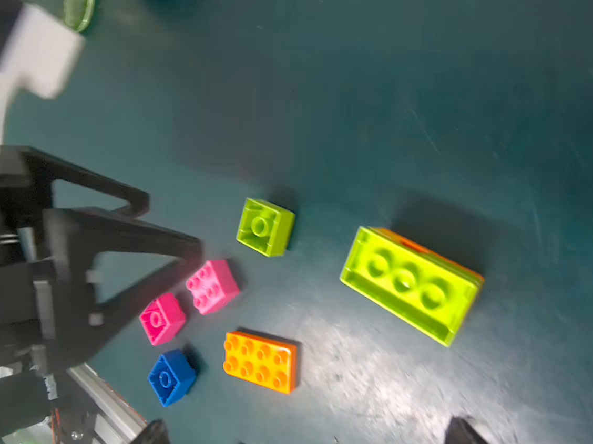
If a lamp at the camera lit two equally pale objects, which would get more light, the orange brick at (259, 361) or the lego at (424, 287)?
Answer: The lego
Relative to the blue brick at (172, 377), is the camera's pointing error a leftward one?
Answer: No
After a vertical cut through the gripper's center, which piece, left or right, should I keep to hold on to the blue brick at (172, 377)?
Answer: Left
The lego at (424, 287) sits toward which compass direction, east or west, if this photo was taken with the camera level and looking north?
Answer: East
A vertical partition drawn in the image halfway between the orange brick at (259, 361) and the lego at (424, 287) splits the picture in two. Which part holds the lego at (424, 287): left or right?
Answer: Right
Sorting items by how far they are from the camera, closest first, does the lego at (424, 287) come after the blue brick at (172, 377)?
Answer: No
